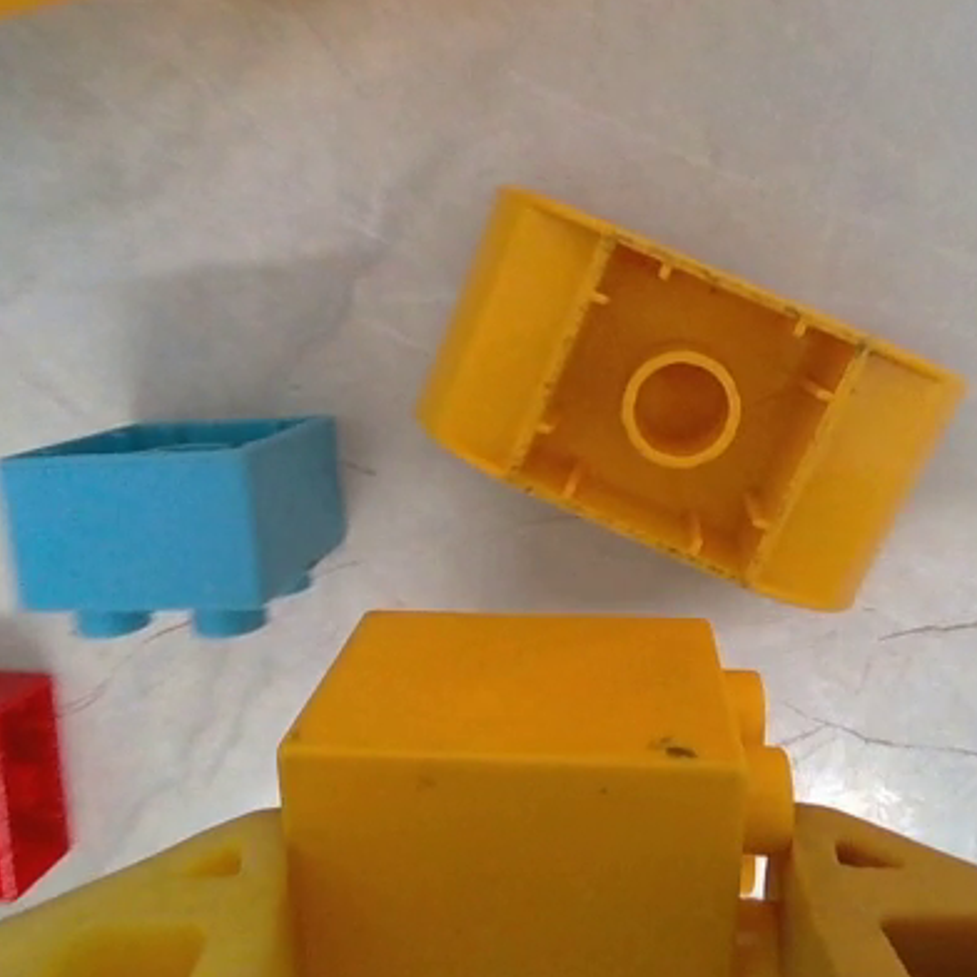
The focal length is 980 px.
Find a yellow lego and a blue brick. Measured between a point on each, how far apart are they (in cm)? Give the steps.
Yellow lego: pixel (621, 380), depth ≈ 11.7 cm
Blue brick: pixel (133, 522), depth ≈ 11.3 cm
Gap in the image plane ≈ 5.9 cm
Depth gap = 11.7 - 11.3 = 0.4 cm
Straight-line distance = sqrt(gap in the image plane^2 + depth gap^2) = sqrt(5.9^2 + 0.4^2) = 5.9 cm
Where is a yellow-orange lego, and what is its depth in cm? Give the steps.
Position in the image: (527, 798)
Opposite edges: (288, 840), (771, 850)
Span in pixels = sqrt((771 - 288)^2 + (850 - 840)^2) = 483 px
True span ≈ 4.0 cm
Depth = focal length * true span / span in pixels = 980 * 4.0 / 483 = 8.1 cm
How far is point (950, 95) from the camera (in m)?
0.12
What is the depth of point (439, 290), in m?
0.13
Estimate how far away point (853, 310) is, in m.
0.13
